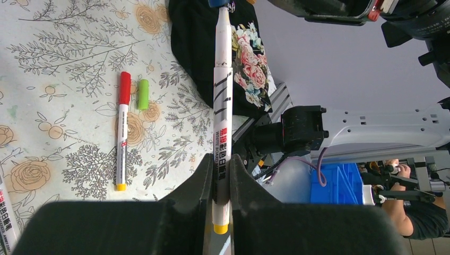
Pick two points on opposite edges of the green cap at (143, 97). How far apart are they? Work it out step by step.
Physical size ≈ 4.1 cm
Opposite edges: (143, 79), (143, 109)
Size in the image = 109 - 79 = 30 px
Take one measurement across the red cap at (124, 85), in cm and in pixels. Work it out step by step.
Physical size ≈ 4.0 cm
Opposite edges: (124, 103), (125, 71)
Size in the image = √((125 - 124)² + (103 - 71)²) = 32 px
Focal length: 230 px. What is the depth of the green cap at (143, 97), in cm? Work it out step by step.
Depth = focal length · physical size / size in the image = 230 · 4.1 / 30 = 31.4 cm
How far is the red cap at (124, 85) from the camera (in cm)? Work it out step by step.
Depth = focal length · physical size / size in the image = 230 · 4.0 / 32 = 28.8 cm
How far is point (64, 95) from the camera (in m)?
0.229
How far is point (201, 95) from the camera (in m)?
0.399
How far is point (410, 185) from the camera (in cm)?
111.6
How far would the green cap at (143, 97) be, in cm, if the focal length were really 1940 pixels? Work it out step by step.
Depth = focal length · physical size / size in the image = 1940 · 4.1 / 30 = 265.1 cm
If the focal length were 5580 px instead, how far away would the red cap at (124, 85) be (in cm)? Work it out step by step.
Depth = focal length · physical size / size in the image = 5580 · 4.0 / 32 = 697.5 cm
